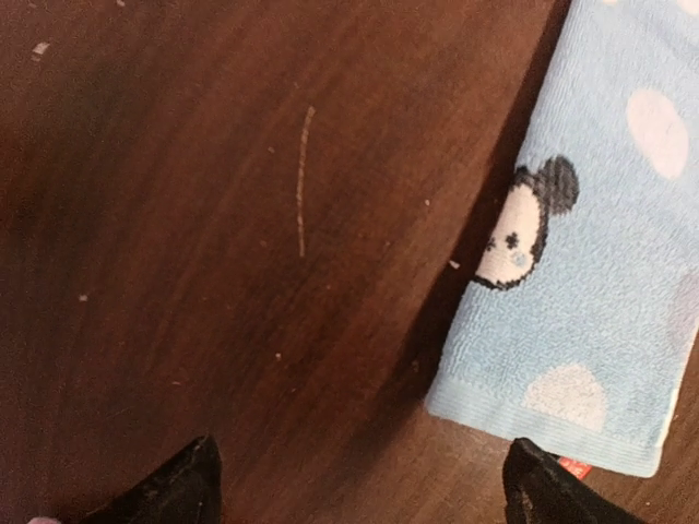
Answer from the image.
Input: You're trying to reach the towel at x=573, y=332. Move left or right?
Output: Right
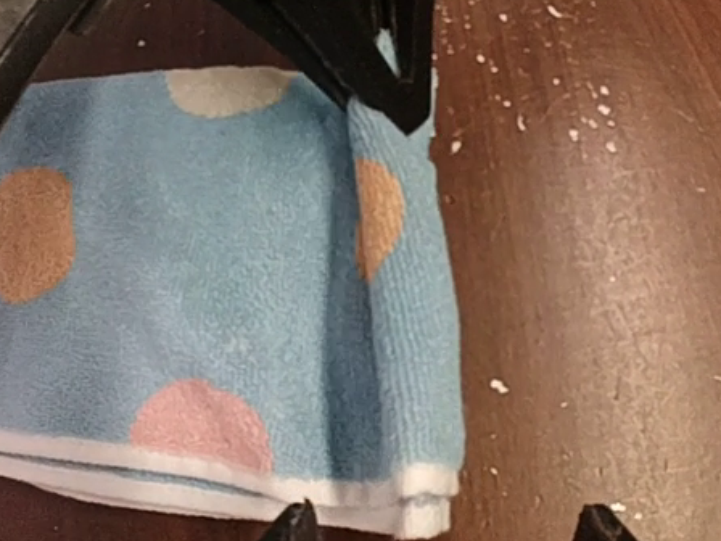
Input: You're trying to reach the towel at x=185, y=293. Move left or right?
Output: Left
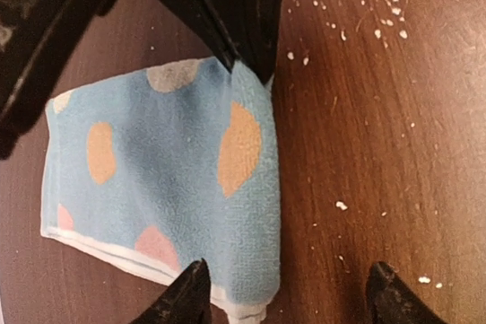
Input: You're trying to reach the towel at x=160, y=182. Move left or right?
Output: Left
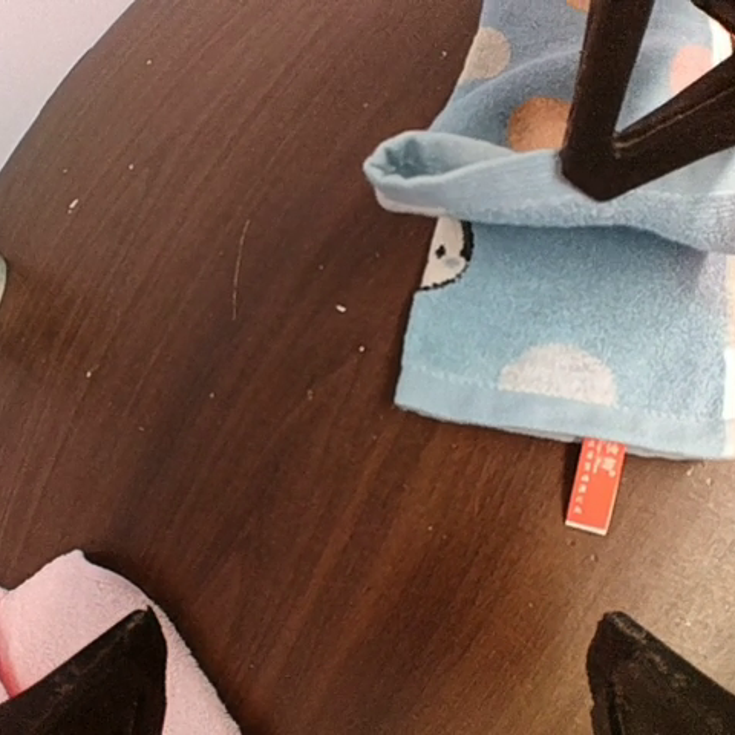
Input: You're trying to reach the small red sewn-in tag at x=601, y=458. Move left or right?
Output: Right
